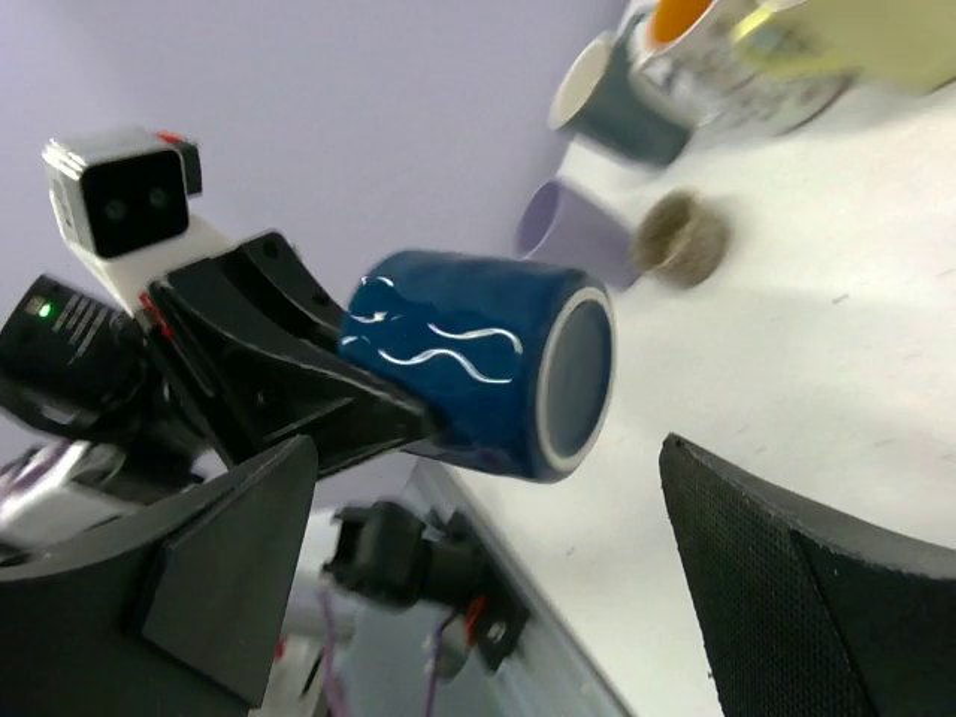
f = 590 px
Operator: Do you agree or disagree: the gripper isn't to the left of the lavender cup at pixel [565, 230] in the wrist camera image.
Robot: Disagree
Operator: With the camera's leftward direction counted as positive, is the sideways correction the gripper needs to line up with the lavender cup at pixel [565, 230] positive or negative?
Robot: Negative
